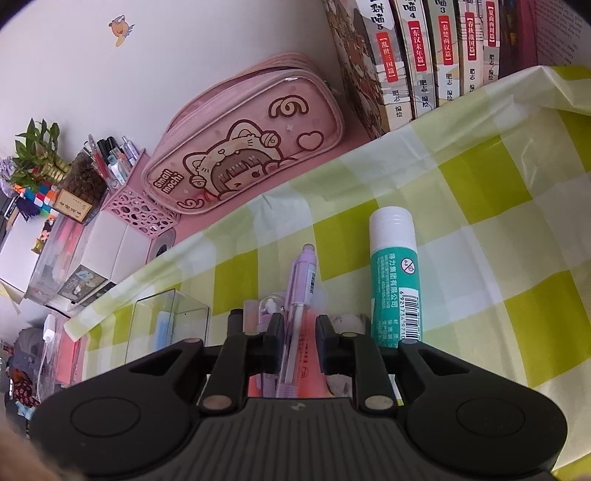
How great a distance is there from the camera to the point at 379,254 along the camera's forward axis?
156mm

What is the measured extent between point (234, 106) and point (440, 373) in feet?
0.799

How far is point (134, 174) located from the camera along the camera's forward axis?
30.4 cm

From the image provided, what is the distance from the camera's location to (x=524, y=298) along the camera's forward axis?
0.119 meters

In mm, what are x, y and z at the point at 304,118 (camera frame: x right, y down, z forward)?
(7, -128, 233)

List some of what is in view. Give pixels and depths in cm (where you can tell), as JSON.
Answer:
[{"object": "purple mechanical pencil", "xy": [305, 274]}, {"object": "glue stick", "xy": [393, 274], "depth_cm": 14.4}]

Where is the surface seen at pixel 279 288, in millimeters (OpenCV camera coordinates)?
(-14, 25, 218)

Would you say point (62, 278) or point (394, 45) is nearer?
point (394, 45)

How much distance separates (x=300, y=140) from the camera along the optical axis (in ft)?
0.821

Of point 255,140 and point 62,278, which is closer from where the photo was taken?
point 255,140

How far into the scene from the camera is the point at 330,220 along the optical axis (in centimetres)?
22.4

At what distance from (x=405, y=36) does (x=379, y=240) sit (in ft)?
0.400

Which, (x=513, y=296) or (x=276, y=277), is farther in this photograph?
(x=276, y=277)

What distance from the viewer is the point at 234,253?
264 millimetres

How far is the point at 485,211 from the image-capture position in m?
0.154

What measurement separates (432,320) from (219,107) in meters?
0.240

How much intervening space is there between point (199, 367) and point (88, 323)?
1.304ft

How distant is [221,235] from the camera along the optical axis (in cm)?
27.0
